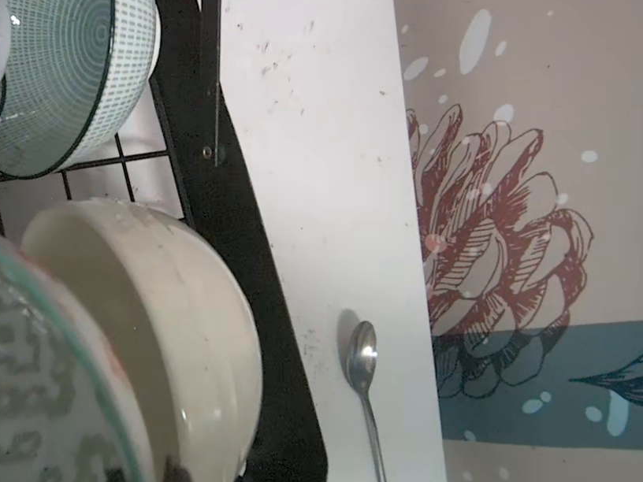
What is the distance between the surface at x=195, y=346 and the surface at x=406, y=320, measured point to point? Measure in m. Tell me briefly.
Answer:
0.344 meters or so.
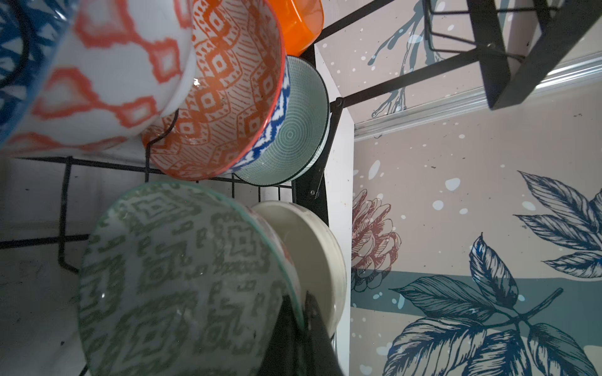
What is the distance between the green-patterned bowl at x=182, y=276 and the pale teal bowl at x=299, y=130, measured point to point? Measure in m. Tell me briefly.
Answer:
0.139 meters or so.
